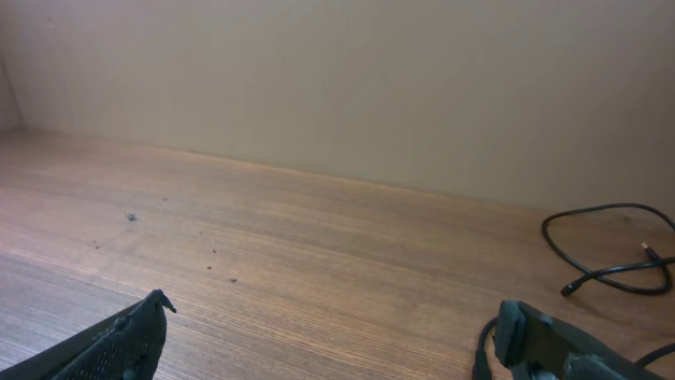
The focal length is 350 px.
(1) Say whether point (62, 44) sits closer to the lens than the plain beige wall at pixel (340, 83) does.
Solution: no
